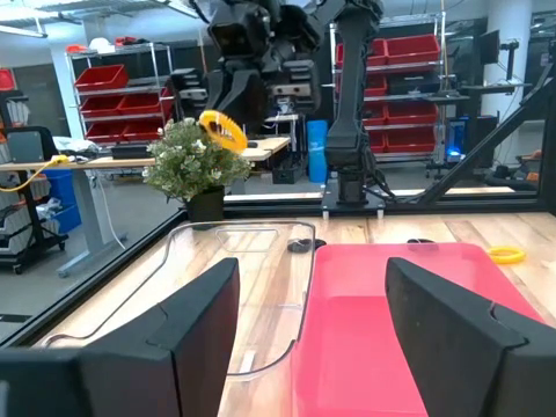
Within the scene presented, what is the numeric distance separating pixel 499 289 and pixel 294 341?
0.739ft

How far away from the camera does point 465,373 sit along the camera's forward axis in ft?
0.226

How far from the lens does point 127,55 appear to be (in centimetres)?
473.8

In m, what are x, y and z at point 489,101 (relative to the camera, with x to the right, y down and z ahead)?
(2.015, -1.022, 3.543)

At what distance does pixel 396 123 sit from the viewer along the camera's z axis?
4.342m

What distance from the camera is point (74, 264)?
284.0cm

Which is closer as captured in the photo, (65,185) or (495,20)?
(65,185)

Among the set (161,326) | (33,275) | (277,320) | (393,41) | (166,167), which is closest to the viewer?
(161,326)

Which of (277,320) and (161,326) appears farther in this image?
(277,320)

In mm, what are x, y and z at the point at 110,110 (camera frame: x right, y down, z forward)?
(-2069, -1209, 4640)

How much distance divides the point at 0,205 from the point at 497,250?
318.2 cm

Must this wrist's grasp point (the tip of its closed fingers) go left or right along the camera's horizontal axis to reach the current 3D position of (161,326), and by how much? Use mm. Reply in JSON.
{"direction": "left", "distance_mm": 32}

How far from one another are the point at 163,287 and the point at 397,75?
172.24 inches

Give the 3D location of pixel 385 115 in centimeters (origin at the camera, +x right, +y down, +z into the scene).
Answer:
(125.2, -109.0, 438.0)

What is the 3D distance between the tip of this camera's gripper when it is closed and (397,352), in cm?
31.2

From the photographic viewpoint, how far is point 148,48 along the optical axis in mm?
4684

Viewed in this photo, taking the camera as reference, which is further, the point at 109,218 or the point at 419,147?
the point at 419,147

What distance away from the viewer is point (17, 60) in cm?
460.4

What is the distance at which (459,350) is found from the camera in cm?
7.0

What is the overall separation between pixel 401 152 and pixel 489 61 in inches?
49.64

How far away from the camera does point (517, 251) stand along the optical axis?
55.4cm

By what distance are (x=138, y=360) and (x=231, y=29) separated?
1.355 feet

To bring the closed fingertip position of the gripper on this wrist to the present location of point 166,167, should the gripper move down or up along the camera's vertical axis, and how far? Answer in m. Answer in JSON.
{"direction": "up", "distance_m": 0.095}

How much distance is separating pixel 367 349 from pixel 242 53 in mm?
347

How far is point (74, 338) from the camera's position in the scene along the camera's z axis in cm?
44.2

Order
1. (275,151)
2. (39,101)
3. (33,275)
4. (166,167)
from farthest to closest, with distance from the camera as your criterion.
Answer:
1. (39,101)
2. (33,275)
3. (275,151)
4. (166,167)

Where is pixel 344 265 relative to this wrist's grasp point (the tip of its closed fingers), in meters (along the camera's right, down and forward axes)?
(0.072, 0.051, 0.357)
